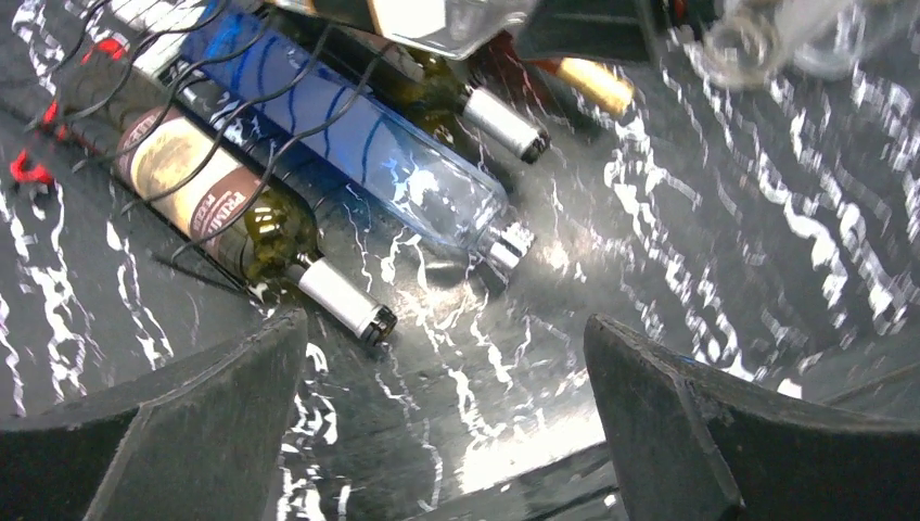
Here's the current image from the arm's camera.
<question>Does hugging the right side of the frame give more or less clearance from the green labelled bottle near <266, 249> than hugging the left side?</question>
<answer>More</answer>
<question>If the robot clears objects from right to left in the image, which does it pick first, the green labelled bottle near <266, 249> or the gold cap near <586, 75>?</question>
<answer>The gold cap</answer>
<question>If this photo were rotated 180 degrees, would the blue bottle near <426, 183> end up to the left or right of the gold cap near <586, 75>?</question>
<answer>Right</answer>
<question>Trimming the image from the top edge downward, which of the green labelled bottle near <266, 249> or the gold cap near <586, 75> stays visible longer?</question>
<answer>The green labelled bottle</answer>
<question>If y counts upward from the bottom of the image, does min(y of the gold cap near <586, 75>, y of the green labelled bottle near <266, 249>) equal the y of the gold cap near <586, 75>?</question>
<answer>No</answer>
